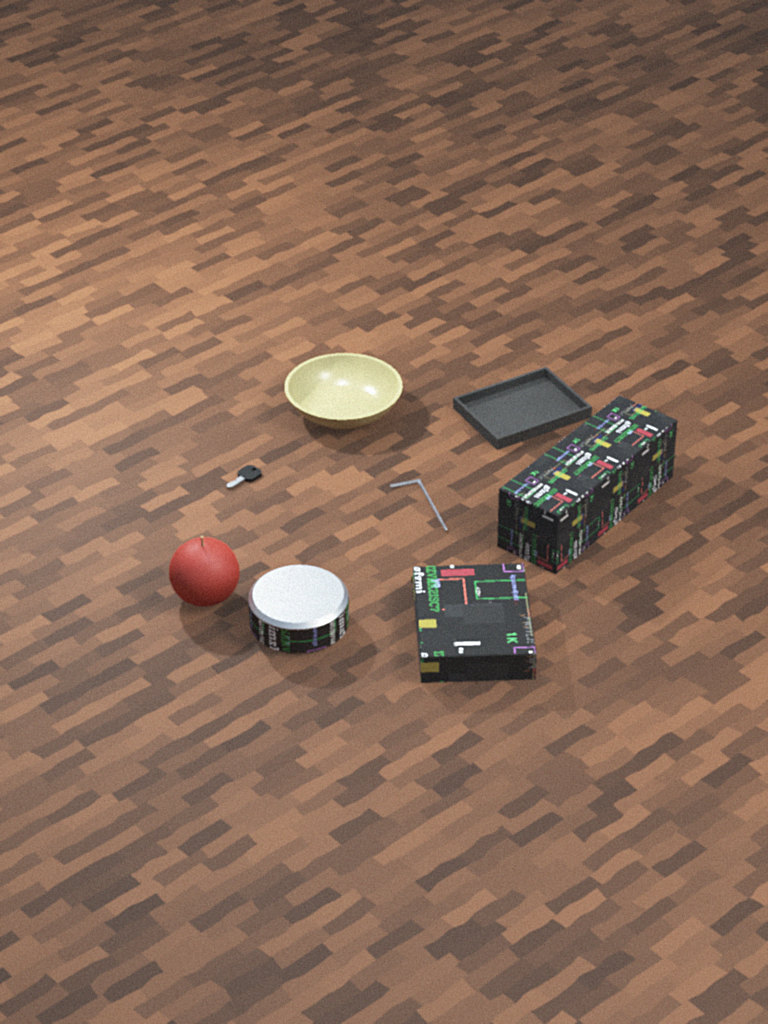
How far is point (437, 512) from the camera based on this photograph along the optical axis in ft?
7.16

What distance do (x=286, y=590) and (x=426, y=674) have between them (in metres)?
0.14

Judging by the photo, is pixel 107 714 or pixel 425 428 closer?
pixel 107 714

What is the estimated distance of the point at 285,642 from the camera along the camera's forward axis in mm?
2020

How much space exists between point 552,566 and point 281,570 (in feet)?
0.79

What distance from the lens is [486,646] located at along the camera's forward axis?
199.4cm

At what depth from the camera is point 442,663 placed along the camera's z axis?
1988 mm

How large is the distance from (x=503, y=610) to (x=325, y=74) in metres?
1.06

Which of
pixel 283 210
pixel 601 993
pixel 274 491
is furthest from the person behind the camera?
pixel 283 210

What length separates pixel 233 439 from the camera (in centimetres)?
228.1

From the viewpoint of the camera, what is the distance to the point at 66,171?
8.839 ft

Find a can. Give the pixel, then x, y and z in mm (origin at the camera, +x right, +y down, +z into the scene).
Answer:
[298, 609], at (-72, 82, 2024)

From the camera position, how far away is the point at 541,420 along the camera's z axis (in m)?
2.30

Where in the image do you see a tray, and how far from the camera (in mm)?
(522, 408), 2314 mm

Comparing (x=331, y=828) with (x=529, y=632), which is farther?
(x=529, y=632)

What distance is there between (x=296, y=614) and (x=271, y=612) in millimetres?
21

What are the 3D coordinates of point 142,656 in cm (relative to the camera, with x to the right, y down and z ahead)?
(-20.3, 12.2, 203.0)

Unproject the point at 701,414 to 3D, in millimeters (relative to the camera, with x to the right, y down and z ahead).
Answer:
(304, -93, 2310)

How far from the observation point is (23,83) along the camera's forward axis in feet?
9.40
